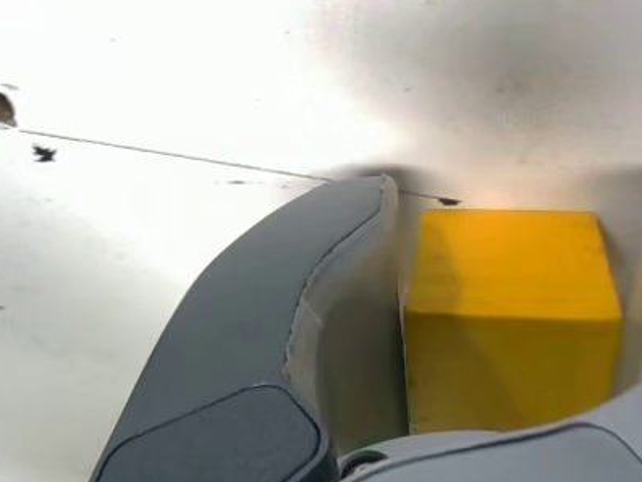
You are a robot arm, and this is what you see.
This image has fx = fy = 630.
The distance between the lens and the spot at (437, 172) is 14.4 centimeters.
In this photo, of the yellow cube near (511, 322) and the spot at (186, 282), the more distant one is the spot at (186, 282).
By my estimate, the spot at (21, 408) is 22.5 centimeters from the camera.
Along the camera's viewing axis, the spot at (49, 421) is 22.6 centimeters out.
The spot at (492, 181) sits 14.2 centimeters from the camera.
The distance between the camera and the spot at (411, 217) comes out to 15.2 centimeters.
